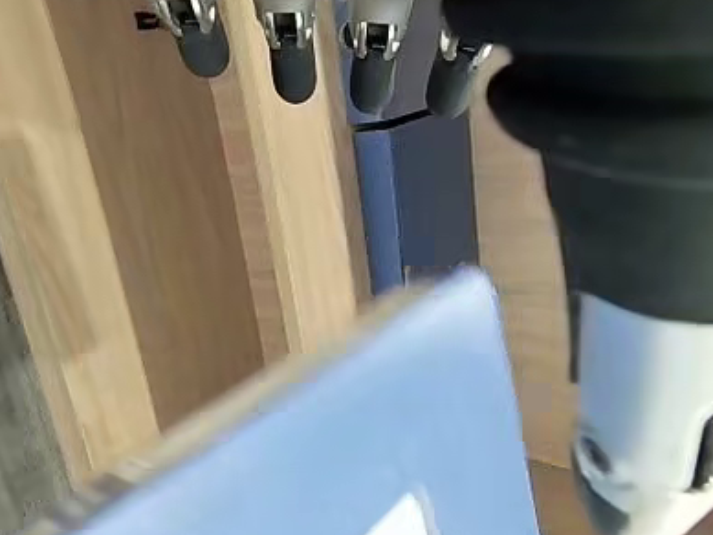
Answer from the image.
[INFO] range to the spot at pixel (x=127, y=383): 77 cm
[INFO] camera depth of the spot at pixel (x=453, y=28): 7 cm
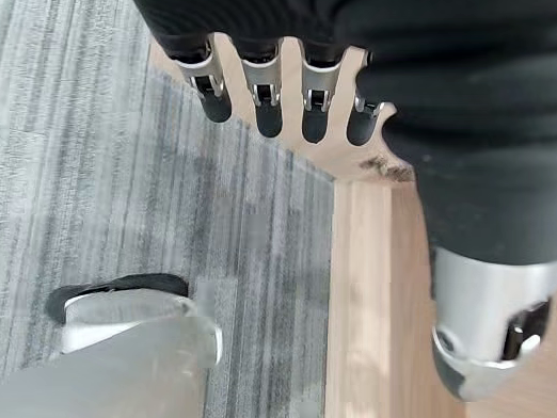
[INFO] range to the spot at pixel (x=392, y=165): 57 cm
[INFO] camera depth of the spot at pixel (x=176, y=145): 59 cm
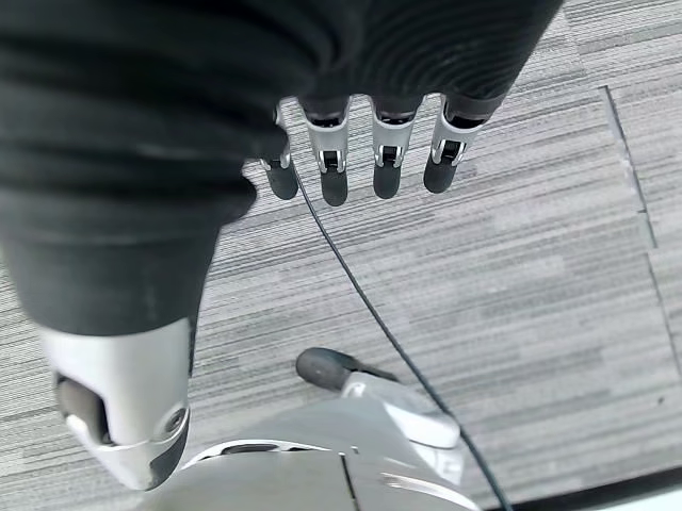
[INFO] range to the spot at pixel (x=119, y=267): 5 cm
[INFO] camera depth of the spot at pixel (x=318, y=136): 14 cm
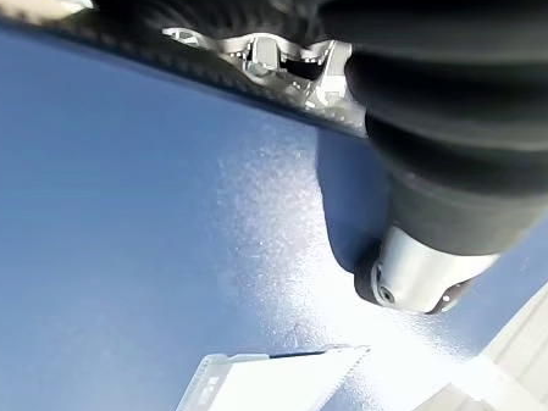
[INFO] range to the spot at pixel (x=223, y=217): 9 cm
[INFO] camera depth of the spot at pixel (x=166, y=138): 7 cm
